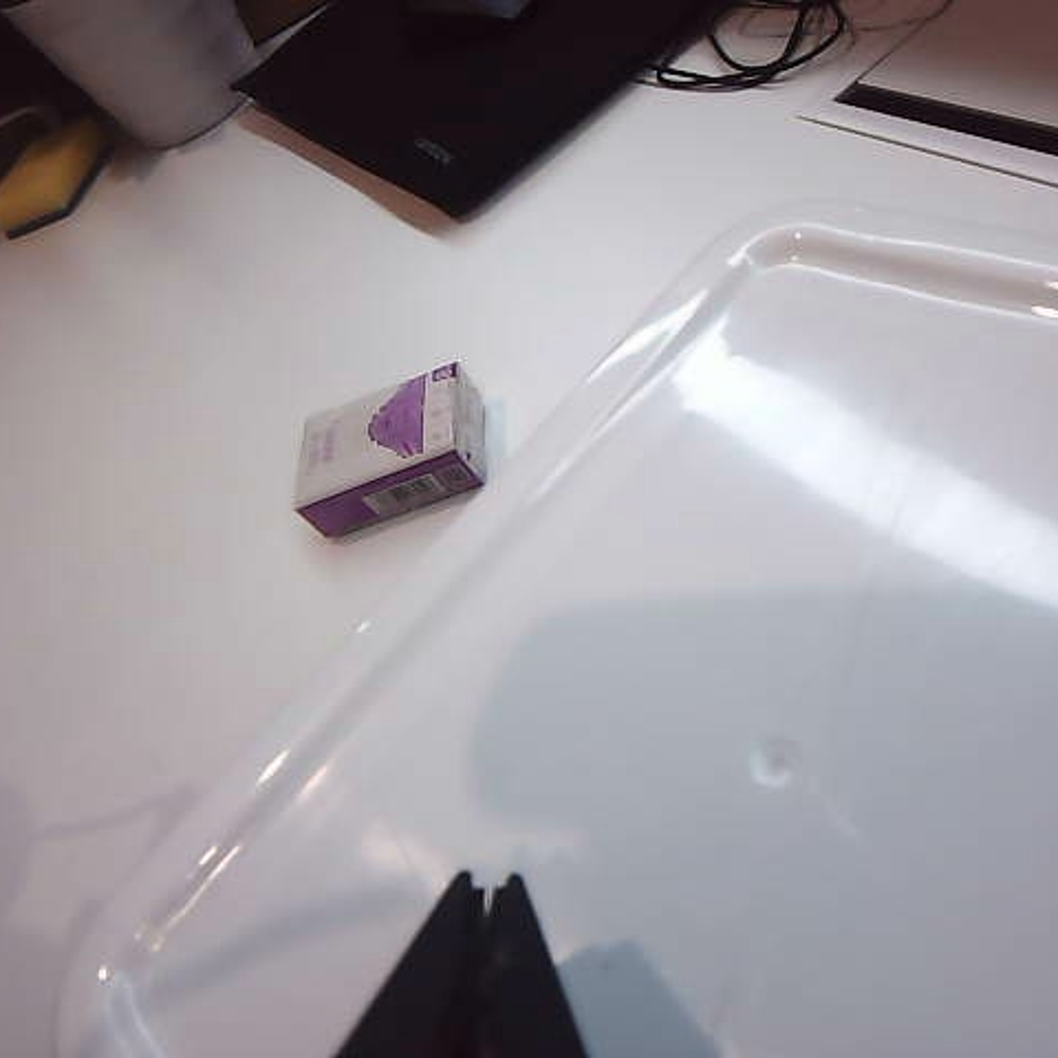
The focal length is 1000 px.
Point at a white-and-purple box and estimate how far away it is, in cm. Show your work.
Position in the image: (400, 450)
Edge pixels: (296, 485), (483, 417)
Apparent size = √((483 − 296)² + (485 − 417)²) = 199 px
True size ≈ 8.0 cm
Distance from the camera = focal length × true size ÷ apparent size = 1000 × 8.0 ÷ 199 = 40.2 cm
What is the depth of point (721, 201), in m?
0.46
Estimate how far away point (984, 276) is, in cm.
36.5
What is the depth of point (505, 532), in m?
0.38
